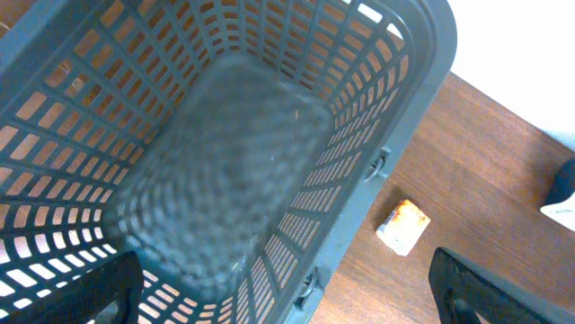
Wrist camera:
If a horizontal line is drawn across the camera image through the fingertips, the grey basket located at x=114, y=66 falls above it.
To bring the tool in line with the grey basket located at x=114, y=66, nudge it left.
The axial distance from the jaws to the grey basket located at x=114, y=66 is 269 mm.
